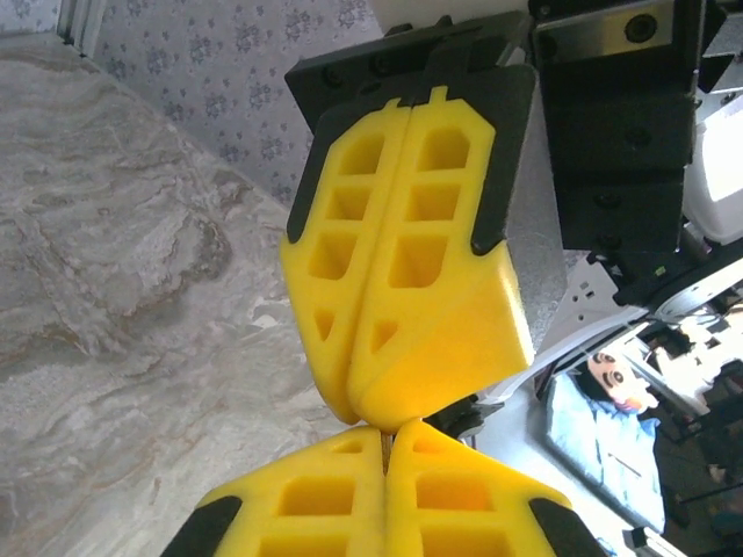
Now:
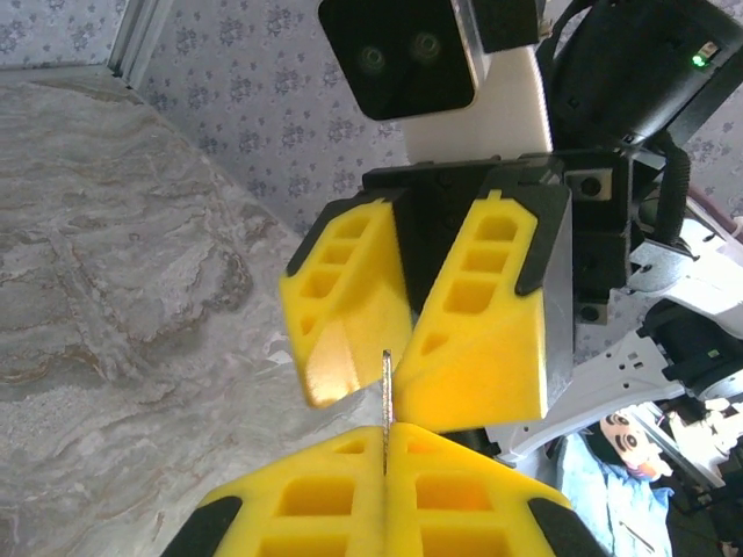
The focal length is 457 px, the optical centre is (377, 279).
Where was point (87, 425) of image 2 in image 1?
[74, 401]
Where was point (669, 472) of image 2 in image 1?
[655, 404]
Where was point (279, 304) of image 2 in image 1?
[261, 271]
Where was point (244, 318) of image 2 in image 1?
[225, 285]
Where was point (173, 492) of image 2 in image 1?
[168, 458]
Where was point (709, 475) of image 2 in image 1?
[695, 404]
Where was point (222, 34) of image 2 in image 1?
out of view
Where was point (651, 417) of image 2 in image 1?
[639, 353]
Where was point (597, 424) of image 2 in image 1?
[584, 363]
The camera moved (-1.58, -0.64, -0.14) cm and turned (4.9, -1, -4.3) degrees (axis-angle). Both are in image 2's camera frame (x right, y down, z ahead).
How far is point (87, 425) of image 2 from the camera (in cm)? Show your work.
Same point in image 1: (74, 401)
Lens distortion: small
With the camera's turn undone = (74, 401) rotated by (-4.9, 1, 4.3) degrees = (68, 419)
Shift in x = 68 − 87 = -19 px
Pixels from centre = 68 − 377 = -309 px
Depth = (focal length × move right − pixels from centre × move ahead) / shift = (457 × (-1.58) − (-309) × (-0.14)) / (-19) = (-722.06 − 43.26) / (-19) = -765.32 / (-19) = 40.3 cm
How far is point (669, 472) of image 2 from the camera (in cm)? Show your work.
Same point in image 1: (655, 404)
Lens distortion: small
With the camera's turn undone = (655, 404) rotated by (-4.9, 1, 4.3) degrees = (662, 471)
Shift in x = 662 − 669 = -7 px, too small to triangulate
Depth by eye ≈ 94.5 cm
